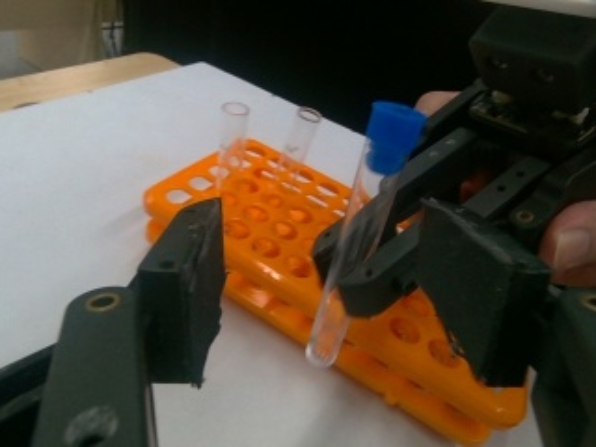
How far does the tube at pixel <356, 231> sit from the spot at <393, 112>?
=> 4.1 cm
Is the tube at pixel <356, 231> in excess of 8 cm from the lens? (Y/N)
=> Y
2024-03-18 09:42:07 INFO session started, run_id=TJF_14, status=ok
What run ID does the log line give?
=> The run ID is TJF_14.
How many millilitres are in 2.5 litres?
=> 2,500 millilitres
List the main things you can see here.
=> Test tubes, a rack, black grippers, a hand, a white tabletop
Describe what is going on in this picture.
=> A black gripper holds a clear, capped test tube in front of a rack on a white surface, with another gripper's jaws in the foreground and part of a hand at the right.
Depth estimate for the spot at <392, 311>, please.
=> 22.6 cm
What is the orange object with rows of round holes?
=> A test tube rack
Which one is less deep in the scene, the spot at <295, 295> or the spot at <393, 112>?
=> the spot at <393, 112>
